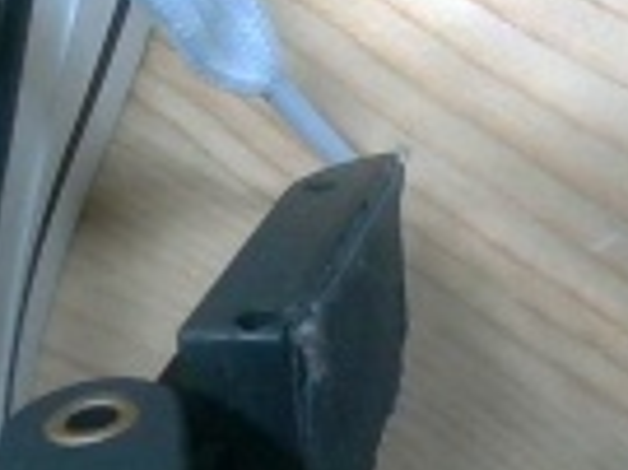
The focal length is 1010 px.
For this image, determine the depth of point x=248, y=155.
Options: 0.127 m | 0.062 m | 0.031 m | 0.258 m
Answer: 0.127 m
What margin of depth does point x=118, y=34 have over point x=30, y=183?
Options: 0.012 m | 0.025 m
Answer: 0.025 m
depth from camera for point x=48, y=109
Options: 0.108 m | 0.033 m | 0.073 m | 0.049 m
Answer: 0.108 m
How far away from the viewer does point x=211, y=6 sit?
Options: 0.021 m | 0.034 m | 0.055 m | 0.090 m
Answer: 0.090 m
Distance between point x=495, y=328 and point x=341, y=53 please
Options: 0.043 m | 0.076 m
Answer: 0.043 m
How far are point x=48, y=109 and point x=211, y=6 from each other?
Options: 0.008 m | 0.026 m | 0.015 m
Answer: 0.026 m
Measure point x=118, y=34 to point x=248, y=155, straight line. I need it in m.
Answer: 0.021 m
